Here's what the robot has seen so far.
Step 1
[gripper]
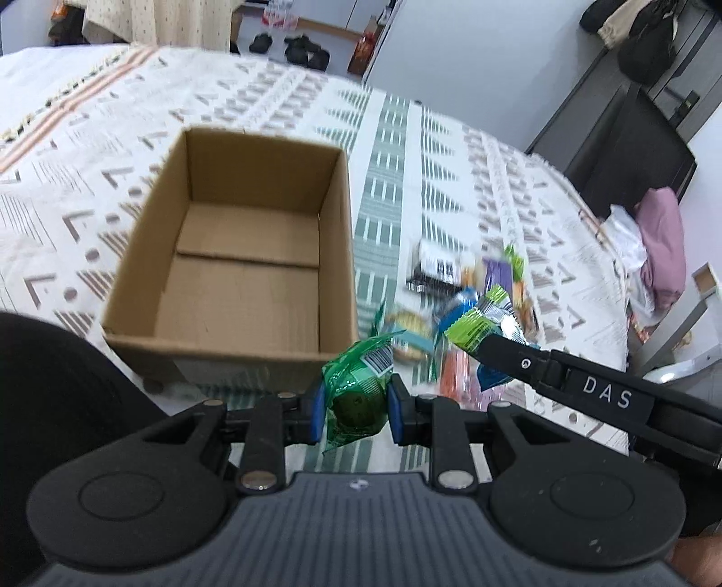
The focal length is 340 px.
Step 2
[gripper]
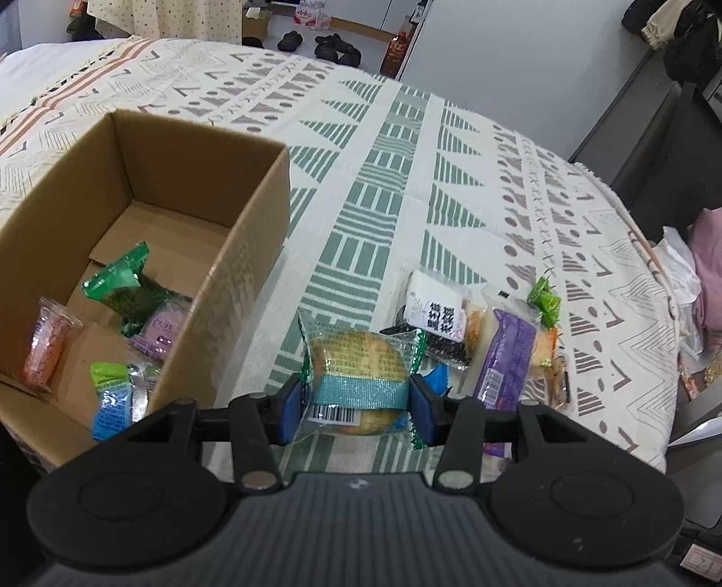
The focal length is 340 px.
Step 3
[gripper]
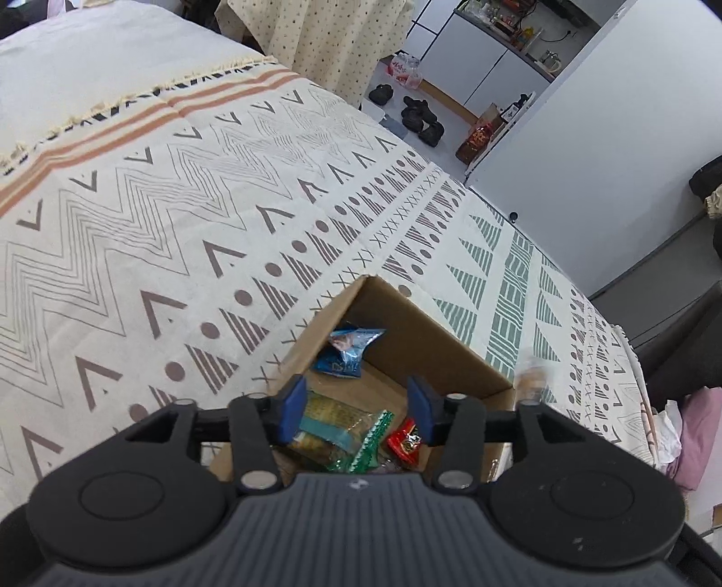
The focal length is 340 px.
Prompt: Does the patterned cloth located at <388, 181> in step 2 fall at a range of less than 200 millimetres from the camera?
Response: No

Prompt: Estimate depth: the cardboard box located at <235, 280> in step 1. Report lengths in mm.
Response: 290

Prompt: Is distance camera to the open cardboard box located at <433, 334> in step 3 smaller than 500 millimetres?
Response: Yes

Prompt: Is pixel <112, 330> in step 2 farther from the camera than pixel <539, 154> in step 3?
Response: No

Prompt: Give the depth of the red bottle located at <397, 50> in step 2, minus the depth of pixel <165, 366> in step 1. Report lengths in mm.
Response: 1246

